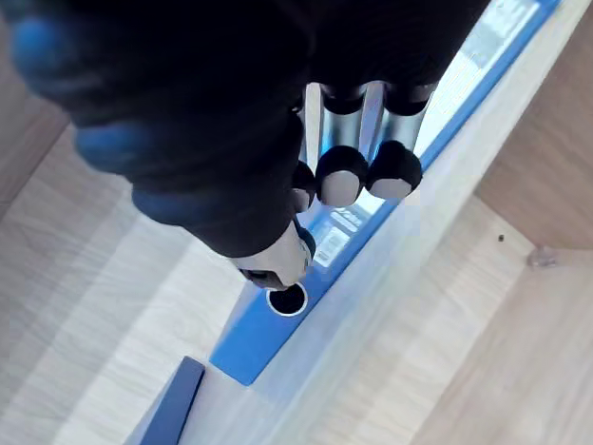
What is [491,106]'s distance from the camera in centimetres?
17.1

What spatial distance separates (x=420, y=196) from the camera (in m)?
0.175

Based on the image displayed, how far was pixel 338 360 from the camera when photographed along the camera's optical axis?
0.146 m

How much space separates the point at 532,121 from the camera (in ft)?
0.992

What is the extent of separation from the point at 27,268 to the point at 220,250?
48.7 cm

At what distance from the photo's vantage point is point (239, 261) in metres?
0.083

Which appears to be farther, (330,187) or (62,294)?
(62,294)

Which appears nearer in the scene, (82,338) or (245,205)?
(245,205)

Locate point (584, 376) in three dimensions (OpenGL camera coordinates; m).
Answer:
(0.339, -0.180, -0.329)

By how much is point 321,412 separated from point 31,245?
47.1 cm

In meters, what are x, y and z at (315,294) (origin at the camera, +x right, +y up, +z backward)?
(0.014, -0.053, -0.210)

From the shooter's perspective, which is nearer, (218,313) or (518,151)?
(518,151)

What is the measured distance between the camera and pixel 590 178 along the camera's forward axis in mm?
308

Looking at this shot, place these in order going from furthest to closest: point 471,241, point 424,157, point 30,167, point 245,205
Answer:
1. point 471,241
2. point 30,167
3. point 424,157
4. point 245,205

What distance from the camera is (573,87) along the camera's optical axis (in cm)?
24.7

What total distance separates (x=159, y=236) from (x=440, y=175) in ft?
1.292

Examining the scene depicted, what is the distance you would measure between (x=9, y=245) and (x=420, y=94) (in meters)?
0.540

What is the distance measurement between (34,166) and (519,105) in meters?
0.533

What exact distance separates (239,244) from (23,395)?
1.812ft

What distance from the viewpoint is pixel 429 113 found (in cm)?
18.5

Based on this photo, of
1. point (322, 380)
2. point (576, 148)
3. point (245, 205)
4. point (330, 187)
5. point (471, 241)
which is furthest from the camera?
point (471, 241)

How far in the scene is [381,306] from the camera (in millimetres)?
148

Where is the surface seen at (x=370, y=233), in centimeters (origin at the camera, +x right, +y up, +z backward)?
(5.0, -0.7, -19.8)
